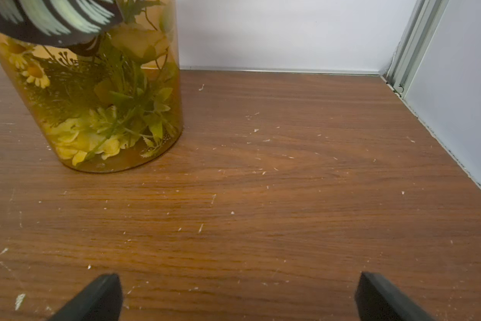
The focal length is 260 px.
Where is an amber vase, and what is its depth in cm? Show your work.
Location: (99, 91)
Edge pixels: (26, 104), (177, 51)
Apparent span = √((177 - 26)² + (104 - 51)²) = 160 px
Physical span ≈ 14.1 cm
Depth = focal length × physical span / apparent span = 260 × 14.1 / 160 = 22.9 cm
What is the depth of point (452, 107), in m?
0.371
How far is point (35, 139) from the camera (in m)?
0.315
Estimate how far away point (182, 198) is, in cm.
24.5
